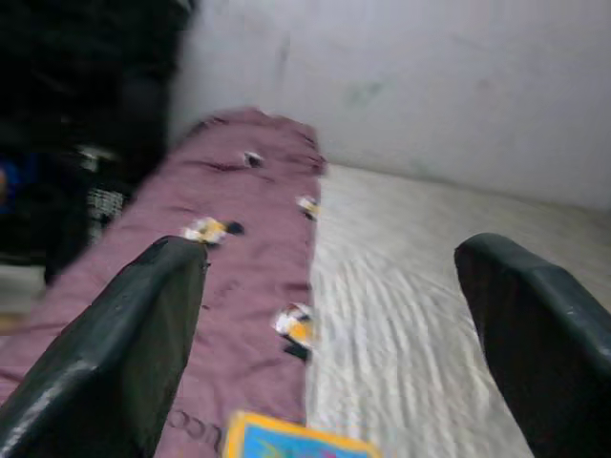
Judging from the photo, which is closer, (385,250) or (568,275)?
(568,275)

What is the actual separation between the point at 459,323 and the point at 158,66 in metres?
0.955

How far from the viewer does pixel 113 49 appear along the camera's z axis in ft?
2.999

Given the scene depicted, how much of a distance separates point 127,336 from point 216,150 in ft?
3.630

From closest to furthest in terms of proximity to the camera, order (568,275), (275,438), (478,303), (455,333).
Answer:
1. (568,275)
2. (478,303)
3. (275,438)
4. (455,333)

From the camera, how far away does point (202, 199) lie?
913 mm

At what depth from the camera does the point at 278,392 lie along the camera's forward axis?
0.482 metres

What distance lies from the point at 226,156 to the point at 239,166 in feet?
0.173

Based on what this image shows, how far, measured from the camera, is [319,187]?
1.169 metres

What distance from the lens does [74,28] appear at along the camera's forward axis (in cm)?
88.6

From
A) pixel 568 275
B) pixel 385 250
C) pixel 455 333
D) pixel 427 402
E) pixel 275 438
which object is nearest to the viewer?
pixel 568 275

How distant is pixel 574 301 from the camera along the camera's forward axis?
0.065 metres

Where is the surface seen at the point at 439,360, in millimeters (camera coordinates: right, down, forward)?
(210, 211, 606)

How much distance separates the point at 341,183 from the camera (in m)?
1.233

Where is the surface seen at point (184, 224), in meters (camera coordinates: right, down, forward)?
(-0.252, -0.001, 0.813)

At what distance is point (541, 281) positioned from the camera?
0.071 metres

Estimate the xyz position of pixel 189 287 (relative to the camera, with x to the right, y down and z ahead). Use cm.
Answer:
(-2.6, 1.4, 8.8)

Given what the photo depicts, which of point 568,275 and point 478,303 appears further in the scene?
point 478,303

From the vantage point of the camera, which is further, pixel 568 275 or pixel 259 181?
pixel 259 181

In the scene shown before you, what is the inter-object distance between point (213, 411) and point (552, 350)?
43.2 centimetres

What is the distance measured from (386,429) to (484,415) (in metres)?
0.150

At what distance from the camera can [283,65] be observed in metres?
1.277

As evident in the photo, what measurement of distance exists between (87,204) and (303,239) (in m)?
0.662
